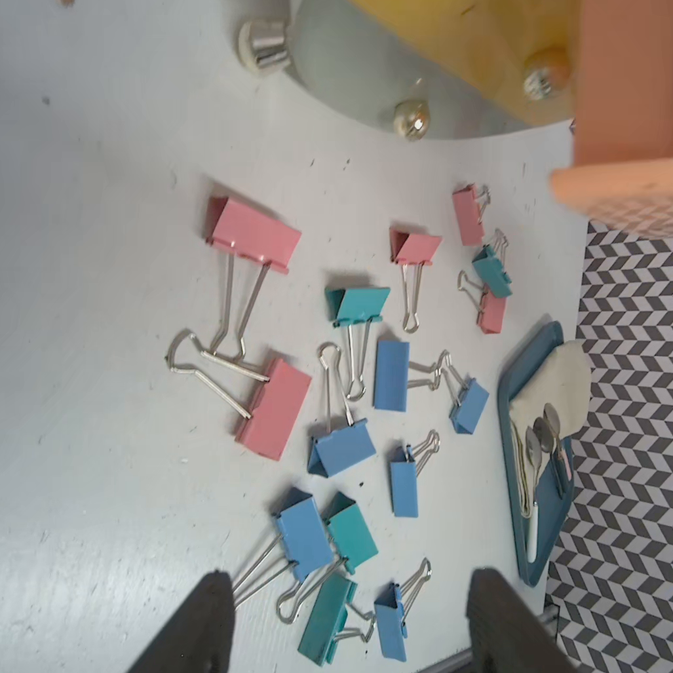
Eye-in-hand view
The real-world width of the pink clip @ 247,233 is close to 25 mm.
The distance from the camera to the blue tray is 583 mm.
